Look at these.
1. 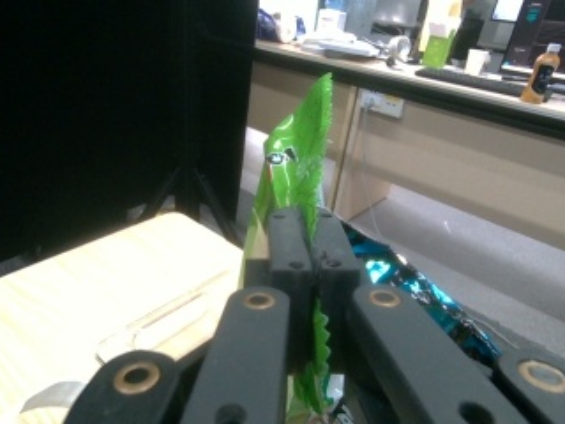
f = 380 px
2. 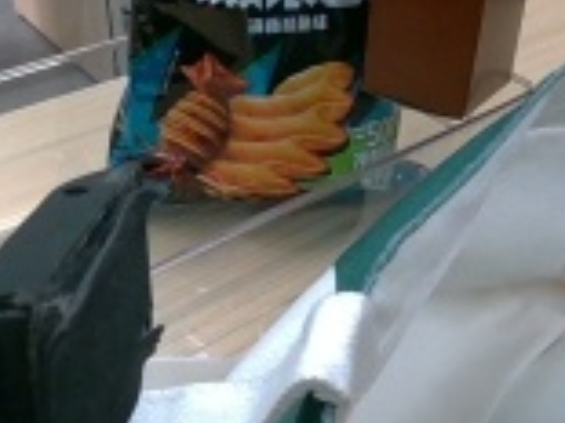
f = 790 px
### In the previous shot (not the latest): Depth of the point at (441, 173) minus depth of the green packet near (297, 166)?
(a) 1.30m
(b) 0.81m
a

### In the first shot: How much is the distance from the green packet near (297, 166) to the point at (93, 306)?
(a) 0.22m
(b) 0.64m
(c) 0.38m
c

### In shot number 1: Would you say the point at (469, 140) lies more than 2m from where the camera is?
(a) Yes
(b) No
b

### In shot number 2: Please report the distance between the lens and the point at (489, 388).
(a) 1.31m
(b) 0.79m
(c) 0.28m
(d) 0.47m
c

